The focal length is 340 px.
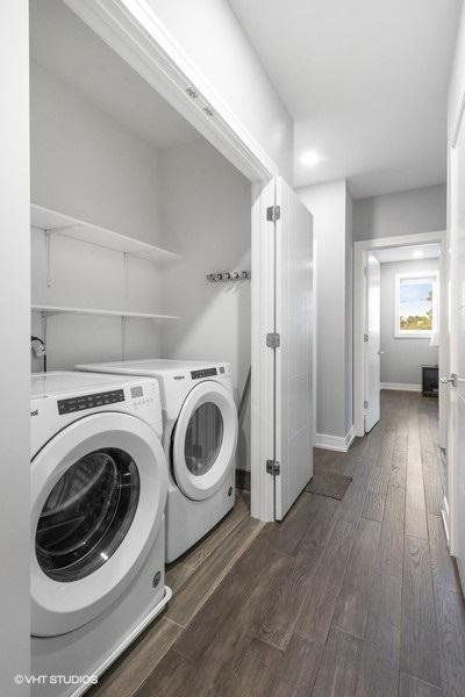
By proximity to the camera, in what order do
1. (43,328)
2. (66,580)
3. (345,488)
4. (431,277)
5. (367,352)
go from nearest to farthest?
(66,580)
(43,328)
(345,488)
(367,352)
(431,277)

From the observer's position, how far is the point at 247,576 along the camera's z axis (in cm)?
154

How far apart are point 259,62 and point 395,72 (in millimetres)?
762

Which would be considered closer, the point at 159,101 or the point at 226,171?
the point at 159,101

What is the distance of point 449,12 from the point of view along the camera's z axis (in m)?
1.53

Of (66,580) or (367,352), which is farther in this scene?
(367,352)

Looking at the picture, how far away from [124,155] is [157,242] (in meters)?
0.61

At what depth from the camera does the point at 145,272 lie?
8.38 ft

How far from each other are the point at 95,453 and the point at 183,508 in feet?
2.17

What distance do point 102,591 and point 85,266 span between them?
1.67 meters

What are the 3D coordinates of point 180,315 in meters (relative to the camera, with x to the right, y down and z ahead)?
(-0.40, -0.26, 2.68)

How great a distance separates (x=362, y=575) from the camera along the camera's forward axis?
1.55 m

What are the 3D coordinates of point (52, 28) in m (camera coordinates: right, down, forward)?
(-0.83, -1.48, 1.59)

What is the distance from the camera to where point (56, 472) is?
908 millimetres

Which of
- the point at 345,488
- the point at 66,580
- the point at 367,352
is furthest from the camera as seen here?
the point at 367,352

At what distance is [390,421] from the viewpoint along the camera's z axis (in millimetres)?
4285

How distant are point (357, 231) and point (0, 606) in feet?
12.5

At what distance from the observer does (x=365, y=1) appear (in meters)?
1.49

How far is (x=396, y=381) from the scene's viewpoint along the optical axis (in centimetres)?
649

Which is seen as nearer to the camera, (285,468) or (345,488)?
(285,468)

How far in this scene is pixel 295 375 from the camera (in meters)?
2.14

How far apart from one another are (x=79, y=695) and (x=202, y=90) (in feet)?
6.59

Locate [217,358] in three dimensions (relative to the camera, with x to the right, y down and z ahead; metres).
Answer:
(-0.11, 0.07, 2.57)
